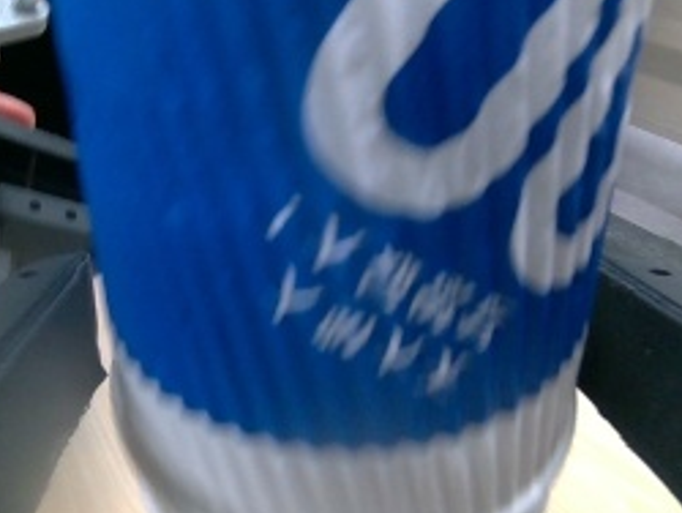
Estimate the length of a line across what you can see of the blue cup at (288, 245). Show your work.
True span ~ 5.1 cm
Endpoints: (96, 245), (601, 245)
Span in the image = 601 - 96 = 505 px
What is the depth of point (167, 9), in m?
0.04
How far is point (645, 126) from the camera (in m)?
1.55
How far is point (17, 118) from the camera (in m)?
0.19
